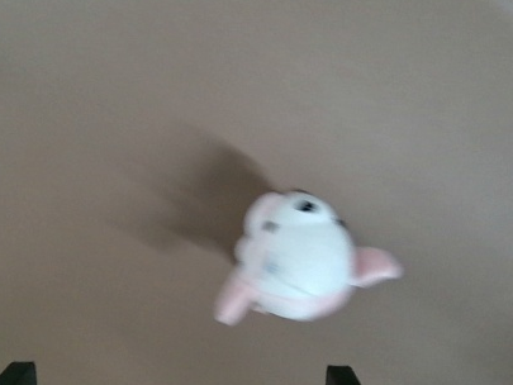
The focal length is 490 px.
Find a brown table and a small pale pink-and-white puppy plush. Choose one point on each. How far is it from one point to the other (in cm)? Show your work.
Brown table: at (33, 91), depth ≈ 49.4 cm
Small pale pink-and-white puppy plush: at (300, 260), depth ≈ 42.1 cm
Difference across the image ≈ 30.4 cm
Depth difference = 49.4 − 42.1 = 7.3 cm
Total distance = √(difference across the image² + depth difference²) = √(30.4² + 7.3²) = 31.3 cm
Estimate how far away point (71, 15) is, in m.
0.474
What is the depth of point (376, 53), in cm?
51.9
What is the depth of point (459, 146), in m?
0.565
